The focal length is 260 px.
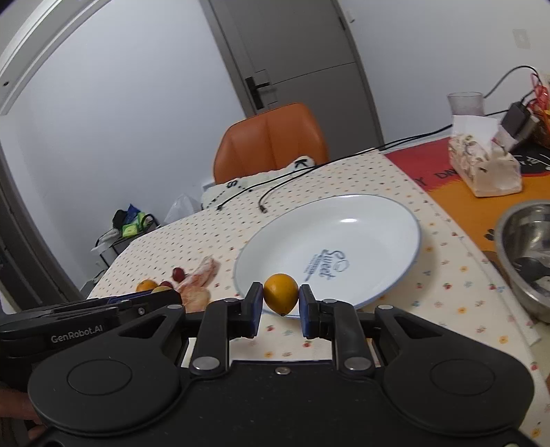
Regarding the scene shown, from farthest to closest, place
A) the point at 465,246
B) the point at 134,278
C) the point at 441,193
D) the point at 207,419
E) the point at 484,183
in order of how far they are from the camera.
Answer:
the point at 134,278 → the point at 441,193 → the point at 484,183 → the point at 465,246 → the point at 207,419

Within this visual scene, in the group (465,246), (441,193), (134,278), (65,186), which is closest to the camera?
(465,246)

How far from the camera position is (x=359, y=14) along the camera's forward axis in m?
1.104

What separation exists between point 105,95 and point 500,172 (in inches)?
89.86

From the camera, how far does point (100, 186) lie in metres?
1.864

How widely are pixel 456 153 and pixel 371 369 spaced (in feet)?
1.428

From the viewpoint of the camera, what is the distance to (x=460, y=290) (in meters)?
0.185

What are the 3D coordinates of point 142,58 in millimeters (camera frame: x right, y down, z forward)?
(-983, -1212, 1427)

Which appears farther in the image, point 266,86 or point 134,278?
point 266,86

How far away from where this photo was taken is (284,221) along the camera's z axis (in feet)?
1.176

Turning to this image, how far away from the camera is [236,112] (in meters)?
1.665

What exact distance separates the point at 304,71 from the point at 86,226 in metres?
2.347

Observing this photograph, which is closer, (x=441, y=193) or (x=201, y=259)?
(x=441, y=193)

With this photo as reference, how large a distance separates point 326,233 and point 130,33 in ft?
6.871

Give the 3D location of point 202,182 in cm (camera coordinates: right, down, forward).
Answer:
(-54.9, -30.9, 189.0)

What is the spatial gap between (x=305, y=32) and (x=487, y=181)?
167.5 centimetres

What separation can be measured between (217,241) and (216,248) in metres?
0.028

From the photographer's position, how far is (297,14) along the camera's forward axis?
1.326 m

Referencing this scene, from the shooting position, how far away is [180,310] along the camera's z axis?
0.086m

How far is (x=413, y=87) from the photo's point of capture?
998mm

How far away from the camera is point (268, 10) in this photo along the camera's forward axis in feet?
4.300

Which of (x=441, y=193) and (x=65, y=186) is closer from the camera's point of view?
(x=441, y=193)

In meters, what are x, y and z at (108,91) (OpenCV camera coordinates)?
(-1.303, -1.026, 1.514)
